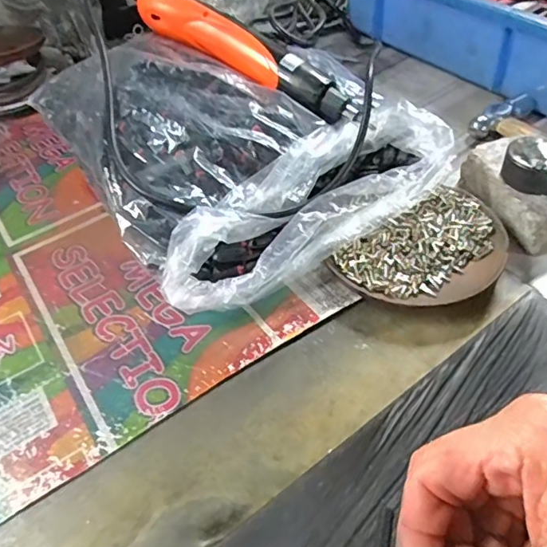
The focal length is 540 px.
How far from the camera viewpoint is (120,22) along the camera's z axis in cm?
59.9

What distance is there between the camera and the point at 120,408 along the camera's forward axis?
0.291 meters

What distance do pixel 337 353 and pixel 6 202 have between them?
29.0 centimetres

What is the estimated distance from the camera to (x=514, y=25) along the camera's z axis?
0.424 m

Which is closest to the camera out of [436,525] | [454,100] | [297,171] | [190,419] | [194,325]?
[436,525]

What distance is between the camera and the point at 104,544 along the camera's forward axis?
243 millimetres

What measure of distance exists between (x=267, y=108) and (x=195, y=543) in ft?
0.963

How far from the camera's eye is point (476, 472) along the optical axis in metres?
0.175

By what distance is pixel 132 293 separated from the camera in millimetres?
349

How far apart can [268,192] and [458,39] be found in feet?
0.870

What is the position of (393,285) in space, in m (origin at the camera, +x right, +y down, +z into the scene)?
(0.072, 0.007, 0.323)

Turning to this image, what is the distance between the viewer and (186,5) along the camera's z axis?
43.7 centimetres

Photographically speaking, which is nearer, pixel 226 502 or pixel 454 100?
pixel 226 502

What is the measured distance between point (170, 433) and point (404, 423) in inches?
4.67

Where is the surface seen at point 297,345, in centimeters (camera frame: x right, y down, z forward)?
(1.4, 4.2, 31.2)

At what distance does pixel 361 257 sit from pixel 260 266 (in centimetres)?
6.3

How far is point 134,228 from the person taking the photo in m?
0.346

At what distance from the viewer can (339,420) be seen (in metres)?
0.280

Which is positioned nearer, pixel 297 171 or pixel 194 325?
pixel 194 325

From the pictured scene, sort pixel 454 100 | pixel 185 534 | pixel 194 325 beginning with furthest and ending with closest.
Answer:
pixel 454 100 → pixel 194 325 → pixel 185 534

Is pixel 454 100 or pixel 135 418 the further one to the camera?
pixel 454 100

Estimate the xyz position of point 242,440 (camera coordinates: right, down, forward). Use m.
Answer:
(-0.016, 0.085, 0.276)

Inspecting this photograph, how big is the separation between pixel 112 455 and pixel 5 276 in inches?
6.48
